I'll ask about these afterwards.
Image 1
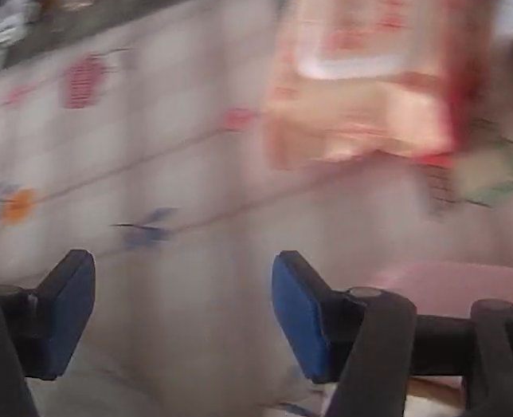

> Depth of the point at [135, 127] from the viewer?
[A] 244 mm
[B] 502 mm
B
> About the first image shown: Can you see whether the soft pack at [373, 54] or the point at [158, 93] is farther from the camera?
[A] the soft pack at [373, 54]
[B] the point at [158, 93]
B
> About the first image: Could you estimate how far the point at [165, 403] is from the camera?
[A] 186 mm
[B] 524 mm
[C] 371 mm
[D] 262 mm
C
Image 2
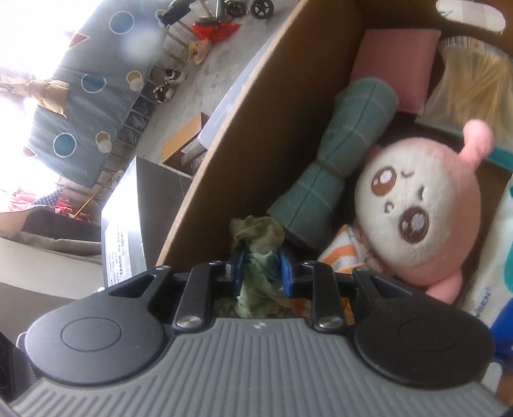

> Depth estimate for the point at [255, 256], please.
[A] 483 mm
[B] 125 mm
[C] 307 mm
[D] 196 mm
B
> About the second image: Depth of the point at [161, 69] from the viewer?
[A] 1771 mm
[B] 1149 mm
A
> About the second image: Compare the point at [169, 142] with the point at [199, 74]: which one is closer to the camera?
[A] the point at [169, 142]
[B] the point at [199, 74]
A
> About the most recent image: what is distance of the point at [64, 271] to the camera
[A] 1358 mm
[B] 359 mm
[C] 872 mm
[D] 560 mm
C
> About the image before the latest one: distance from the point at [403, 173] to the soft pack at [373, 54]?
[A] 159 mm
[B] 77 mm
B
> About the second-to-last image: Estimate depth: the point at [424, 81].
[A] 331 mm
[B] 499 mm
A
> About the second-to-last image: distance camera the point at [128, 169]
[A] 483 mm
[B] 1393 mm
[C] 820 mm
A
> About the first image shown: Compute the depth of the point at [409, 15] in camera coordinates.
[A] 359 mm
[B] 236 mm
A
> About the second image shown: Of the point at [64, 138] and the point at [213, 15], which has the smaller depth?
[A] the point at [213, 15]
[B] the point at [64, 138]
A
